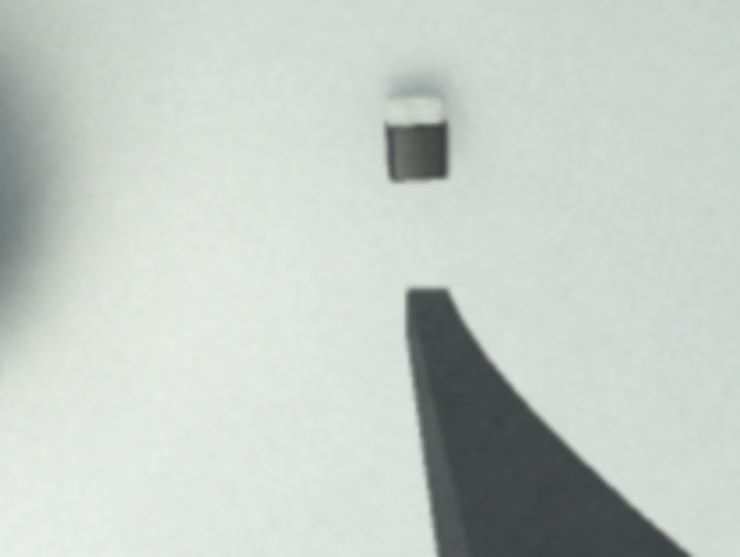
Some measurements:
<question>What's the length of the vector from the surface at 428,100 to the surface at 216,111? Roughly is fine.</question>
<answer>About 8 centimeters</answer>
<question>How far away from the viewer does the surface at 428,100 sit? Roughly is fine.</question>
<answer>About 39 centimeters</answer>
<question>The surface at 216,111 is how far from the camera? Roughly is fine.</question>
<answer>About 40 centimeters</answer>
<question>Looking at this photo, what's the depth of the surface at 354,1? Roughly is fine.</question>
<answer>About 39 centimeters</answer>
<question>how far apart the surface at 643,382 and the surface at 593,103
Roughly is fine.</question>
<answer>About 12 centimeters</answer>
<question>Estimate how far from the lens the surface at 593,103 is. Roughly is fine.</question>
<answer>About 41 centimeters</answer>
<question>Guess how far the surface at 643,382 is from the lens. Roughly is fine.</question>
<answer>About 46 centimeters</answer>
